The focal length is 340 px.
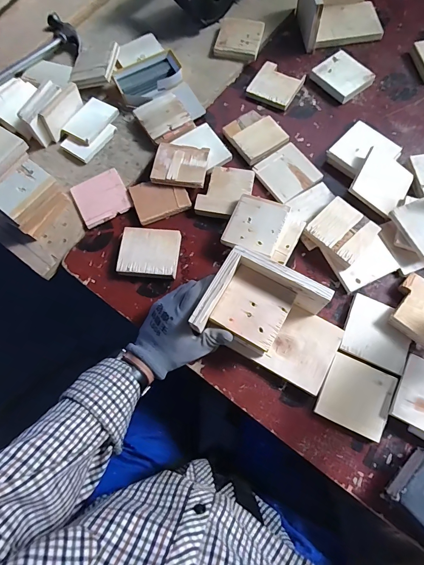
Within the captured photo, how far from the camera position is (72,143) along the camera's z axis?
2.043 ft

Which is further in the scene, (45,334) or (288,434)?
(45,334)

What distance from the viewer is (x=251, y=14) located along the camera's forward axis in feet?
2.308

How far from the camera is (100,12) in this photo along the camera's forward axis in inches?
28.52

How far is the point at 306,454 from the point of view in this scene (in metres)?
0.457

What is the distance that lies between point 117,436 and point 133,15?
82.8 centimetres

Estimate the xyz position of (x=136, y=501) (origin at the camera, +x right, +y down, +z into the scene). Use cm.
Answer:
(-7.3, 21.2, 33.4)

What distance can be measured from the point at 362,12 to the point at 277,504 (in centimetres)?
92.3

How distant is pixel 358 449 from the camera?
1.504 feet

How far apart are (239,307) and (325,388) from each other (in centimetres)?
16.7

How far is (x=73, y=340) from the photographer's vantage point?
121.6 cm

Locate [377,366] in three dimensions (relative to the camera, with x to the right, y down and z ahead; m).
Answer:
(0.236, 0.119, 0.482)

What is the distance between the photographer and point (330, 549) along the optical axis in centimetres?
49.5

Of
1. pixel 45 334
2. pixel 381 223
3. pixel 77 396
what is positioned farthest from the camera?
pixel 45 334

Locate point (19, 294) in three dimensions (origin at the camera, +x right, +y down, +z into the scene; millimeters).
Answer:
(-640, 39, 1136)

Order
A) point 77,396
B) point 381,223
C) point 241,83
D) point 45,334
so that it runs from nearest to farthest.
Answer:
1. point 77,396
2. point 381,223
3. point 241,83
4. point 45,334

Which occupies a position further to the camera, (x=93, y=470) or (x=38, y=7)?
(x=38, y=7)

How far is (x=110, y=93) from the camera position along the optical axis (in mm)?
652

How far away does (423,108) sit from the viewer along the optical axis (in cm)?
61.9

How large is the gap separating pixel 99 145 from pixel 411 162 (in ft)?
1.798

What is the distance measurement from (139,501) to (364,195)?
51.3 centimetres

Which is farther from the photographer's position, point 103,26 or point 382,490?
point 103,26

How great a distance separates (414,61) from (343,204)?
37.1 cm
